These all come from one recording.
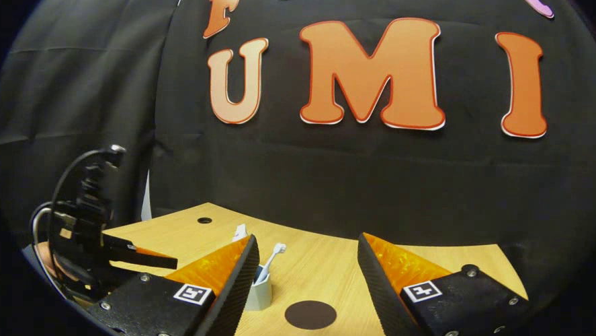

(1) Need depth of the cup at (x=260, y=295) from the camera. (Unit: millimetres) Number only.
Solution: 307
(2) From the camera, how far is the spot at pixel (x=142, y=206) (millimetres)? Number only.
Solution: 809
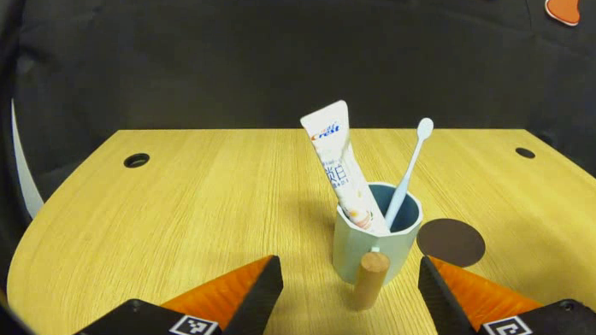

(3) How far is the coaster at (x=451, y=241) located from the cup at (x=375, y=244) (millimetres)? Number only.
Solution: 166
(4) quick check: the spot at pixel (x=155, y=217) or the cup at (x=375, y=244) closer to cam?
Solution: cup at (x=375, y=244)
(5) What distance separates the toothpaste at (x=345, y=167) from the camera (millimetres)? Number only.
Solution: 219
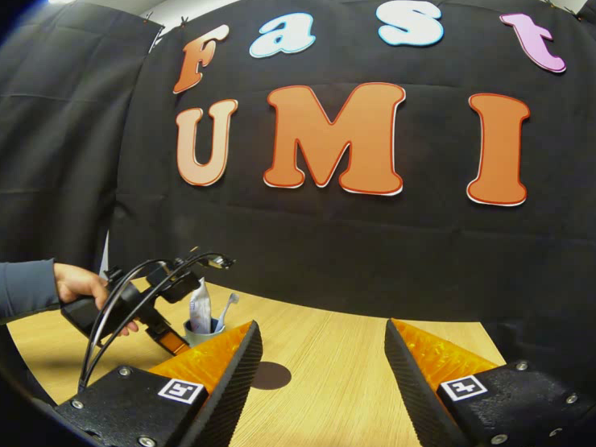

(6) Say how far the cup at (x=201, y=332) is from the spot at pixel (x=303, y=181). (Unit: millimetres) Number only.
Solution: 450
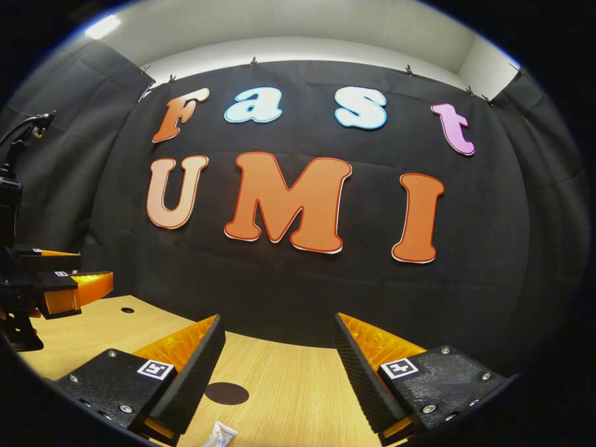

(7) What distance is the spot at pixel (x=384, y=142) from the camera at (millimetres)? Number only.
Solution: 574
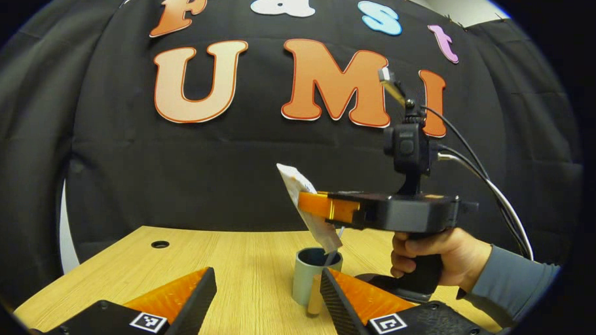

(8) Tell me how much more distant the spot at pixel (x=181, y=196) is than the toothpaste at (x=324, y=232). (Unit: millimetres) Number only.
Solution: 344
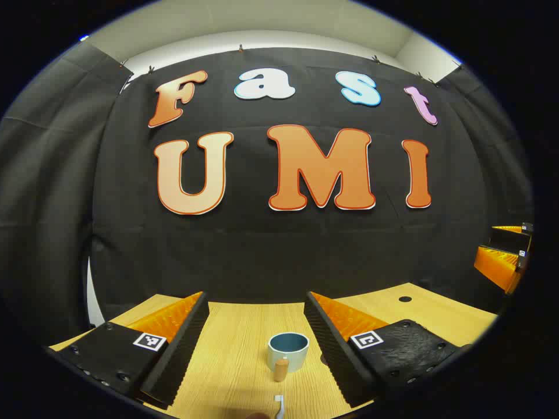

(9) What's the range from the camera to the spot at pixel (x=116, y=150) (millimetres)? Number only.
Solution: 563
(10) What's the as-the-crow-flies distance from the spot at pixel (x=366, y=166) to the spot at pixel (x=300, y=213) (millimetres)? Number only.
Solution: 335
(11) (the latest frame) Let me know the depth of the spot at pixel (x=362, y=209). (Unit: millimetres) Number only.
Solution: 662
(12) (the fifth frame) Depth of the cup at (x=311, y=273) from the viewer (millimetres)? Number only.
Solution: 297
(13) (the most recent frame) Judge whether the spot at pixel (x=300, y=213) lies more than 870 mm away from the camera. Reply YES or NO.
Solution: NO
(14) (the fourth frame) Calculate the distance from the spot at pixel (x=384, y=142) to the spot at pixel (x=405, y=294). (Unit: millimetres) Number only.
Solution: 528
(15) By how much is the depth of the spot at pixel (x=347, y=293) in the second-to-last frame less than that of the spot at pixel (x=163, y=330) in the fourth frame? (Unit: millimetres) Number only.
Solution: 386
